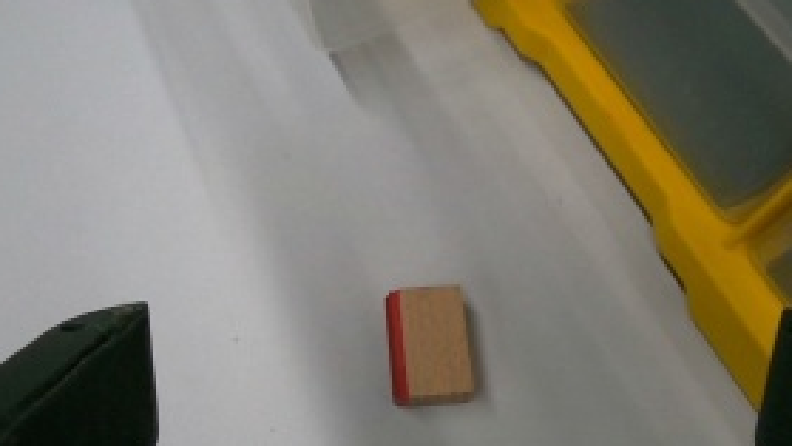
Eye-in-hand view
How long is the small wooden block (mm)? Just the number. 36
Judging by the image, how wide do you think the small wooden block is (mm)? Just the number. 25
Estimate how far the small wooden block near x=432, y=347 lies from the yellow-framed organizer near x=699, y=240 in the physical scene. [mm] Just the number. 93
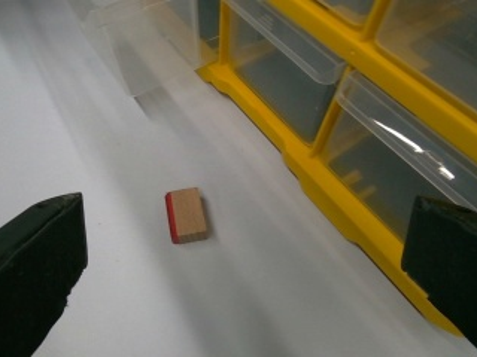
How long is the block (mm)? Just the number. 38
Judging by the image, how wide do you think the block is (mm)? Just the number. 26
